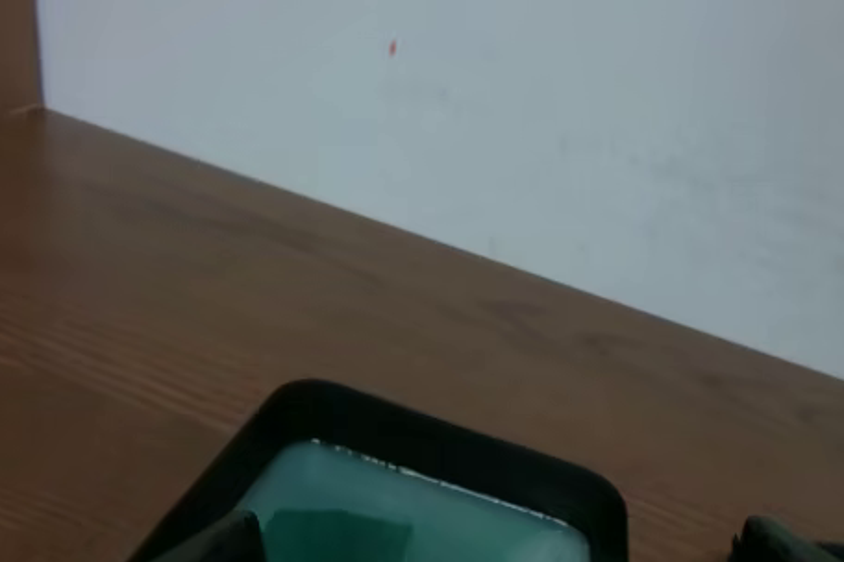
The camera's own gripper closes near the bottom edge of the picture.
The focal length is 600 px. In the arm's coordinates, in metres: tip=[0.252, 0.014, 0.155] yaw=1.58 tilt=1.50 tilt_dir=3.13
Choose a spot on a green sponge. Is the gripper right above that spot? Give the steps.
Green sponge: at (334, 548)
Going straight down, the gripper lands: below the picture
Offset right in the picture ≈ -0.030 m
Offset up in the picture ≈ 0.109 m
Picture right, in the arm's axes = (cos(yaw), sin(yaw)) = (cos(1.58), sin(1.58)) = (-0.009, 1.000)
Picture up, in the arm's axes = (-sin(yaw), cos(yaw)) = (-1.000, -0.009)
Move = offset right × picture right + offset up × picture up = -0.030 × (-0.009, 1.000) + 0.109 × (-1.000, -0.009) = (-0.109, -0.031) m
Goal = tip + move = (0.252, 0.014) + (-0.109, -0.031) = (0.143, -0.017) m
Distance to move = √((-0.109)² + (-0.031)²) = 0.113 m
Lined up (within 0.02 m)? 0.113 ≥ 0.02, so no
